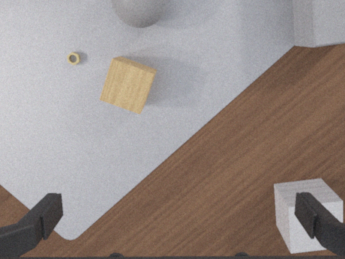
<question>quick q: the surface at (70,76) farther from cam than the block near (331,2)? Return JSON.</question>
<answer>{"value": true}</answer>
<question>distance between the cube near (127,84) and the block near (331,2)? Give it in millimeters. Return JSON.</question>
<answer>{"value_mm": 157}</answer>
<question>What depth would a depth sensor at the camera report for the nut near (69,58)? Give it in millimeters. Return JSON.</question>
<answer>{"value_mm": 282}</answer>
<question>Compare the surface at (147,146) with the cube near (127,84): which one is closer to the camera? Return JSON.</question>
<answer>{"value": "cube near (127,84)"}</answer>
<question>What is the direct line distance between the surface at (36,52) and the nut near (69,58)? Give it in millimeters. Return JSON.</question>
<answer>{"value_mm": 29}</answer>
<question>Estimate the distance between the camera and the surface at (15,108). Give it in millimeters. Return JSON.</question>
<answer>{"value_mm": 298}</answer>
